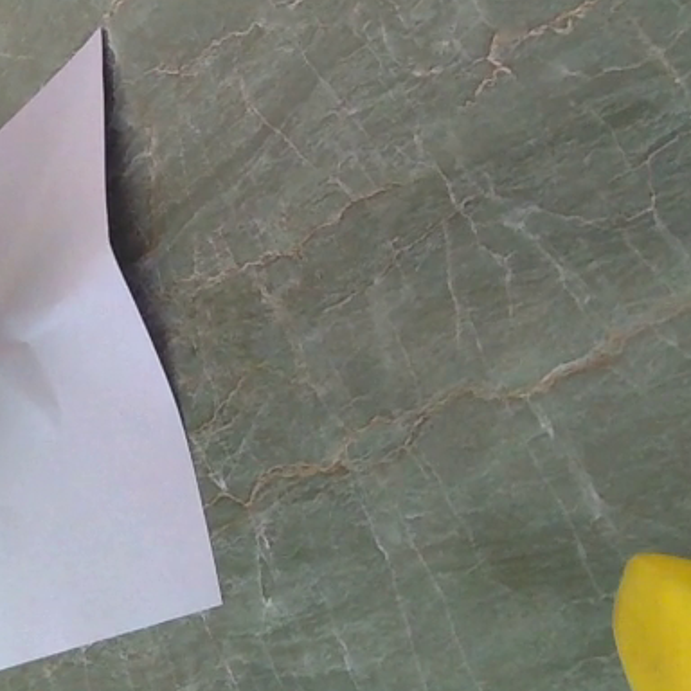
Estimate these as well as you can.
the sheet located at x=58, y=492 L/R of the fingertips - Left.
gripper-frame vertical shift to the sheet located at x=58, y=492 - 7.1 cm down.
